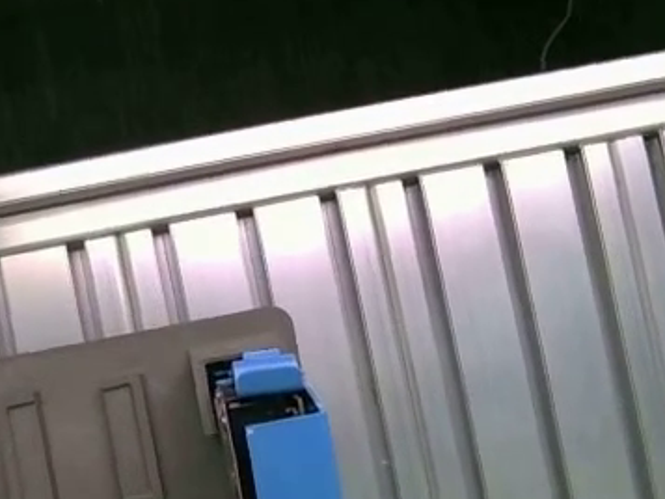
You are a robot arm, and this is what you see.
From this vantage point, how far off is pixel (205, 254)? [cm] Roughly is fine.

34

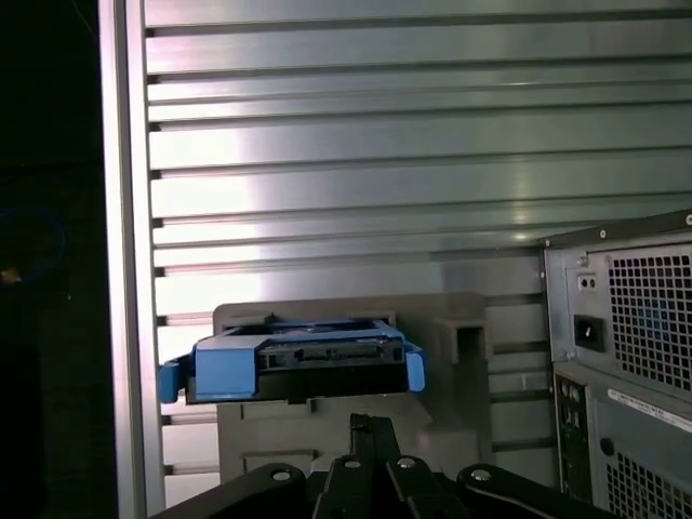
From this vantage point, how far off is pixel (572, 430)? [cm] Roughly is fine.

32

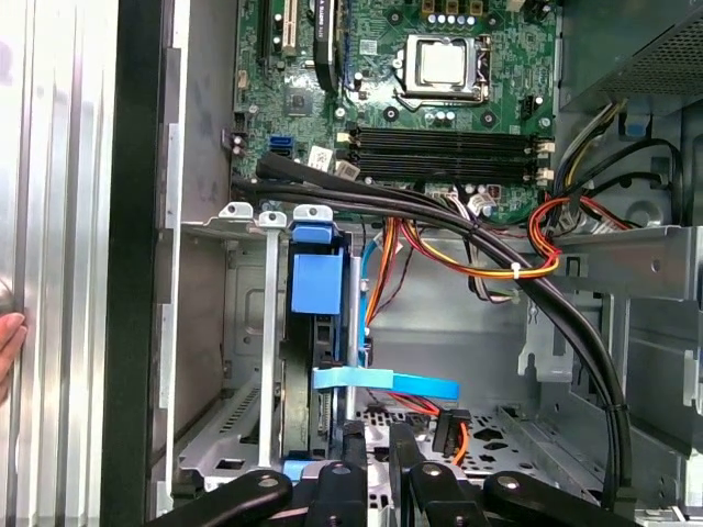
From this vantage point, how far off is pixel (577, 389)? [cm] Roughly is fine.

34

